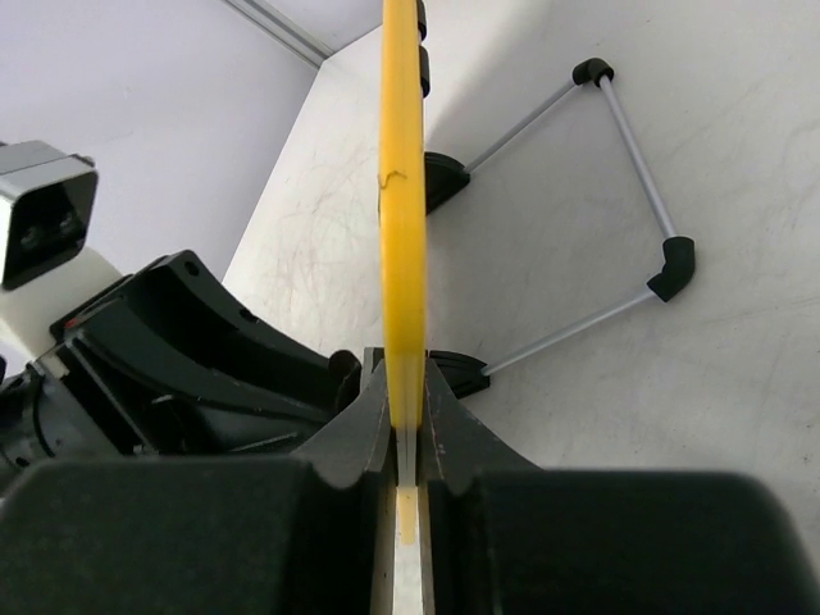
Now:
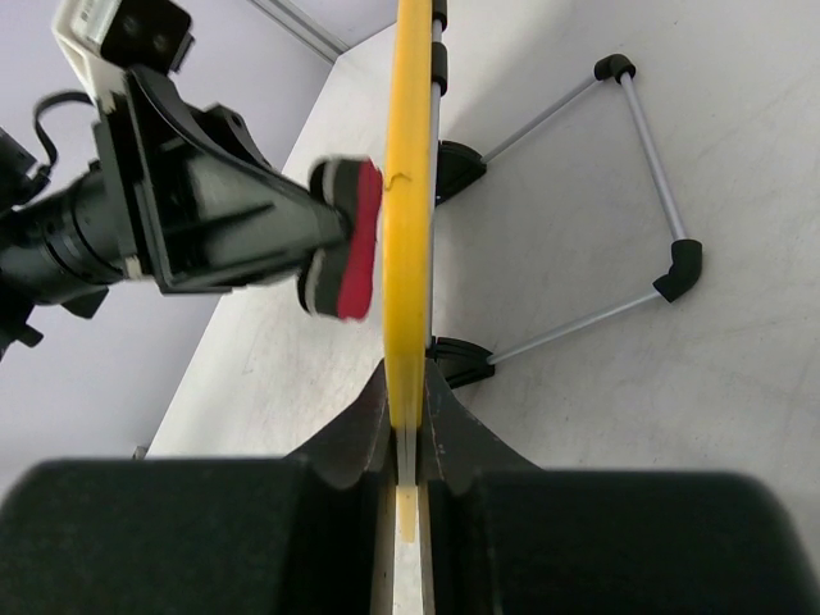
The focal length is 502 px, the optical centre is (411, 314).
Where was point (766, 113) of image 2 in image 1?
[736, 108]
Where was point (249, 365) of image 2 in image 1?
hidden
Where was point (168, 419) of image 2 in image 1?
hidden
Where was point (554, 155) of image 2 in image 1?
[534, 154]
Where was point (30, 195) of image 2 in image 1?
moved
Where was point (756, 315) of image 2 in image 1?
[730, 306]
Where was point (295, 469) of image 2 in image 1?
on the gripper
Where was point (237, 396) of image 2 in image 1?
hidden
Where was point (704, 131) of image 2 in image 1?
[677, 127]
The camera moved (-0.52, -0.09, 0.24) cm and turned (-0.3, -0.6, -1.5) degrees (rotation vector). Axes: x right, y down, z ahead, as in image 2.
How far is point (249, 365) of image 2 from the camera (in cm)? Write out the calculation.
In image 1: hidden, so can't triangulate
Depth ≈ 55.4 cm
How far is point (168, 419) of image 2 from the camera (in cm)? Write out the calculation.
In image 1: hidden, so can't triangulate
Depth ≈ 73.6 cm
